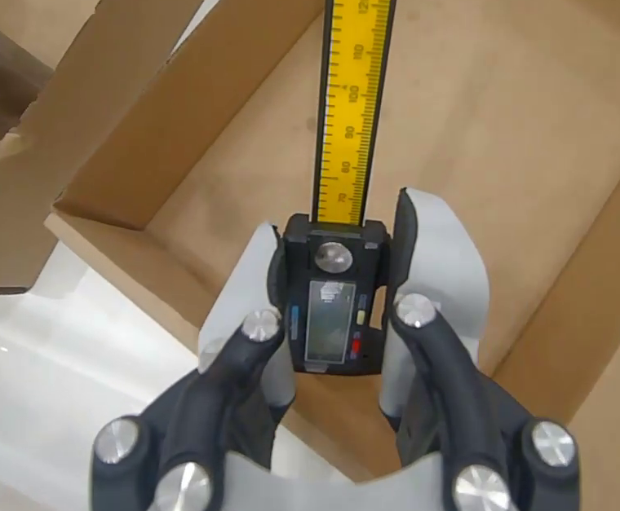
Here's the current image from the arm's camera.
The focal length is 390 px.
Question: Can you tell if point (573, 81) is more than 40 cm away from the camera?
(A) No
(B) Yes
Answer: A

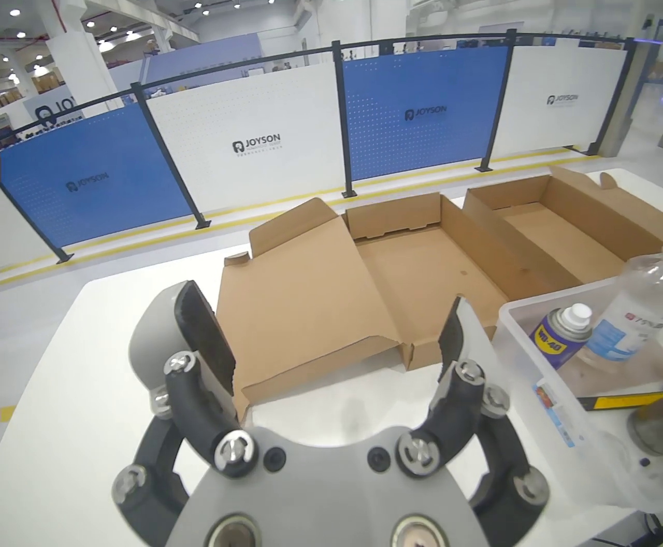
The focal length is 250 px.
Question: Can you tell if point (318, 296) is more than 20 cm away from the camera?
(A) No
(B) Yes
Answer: B

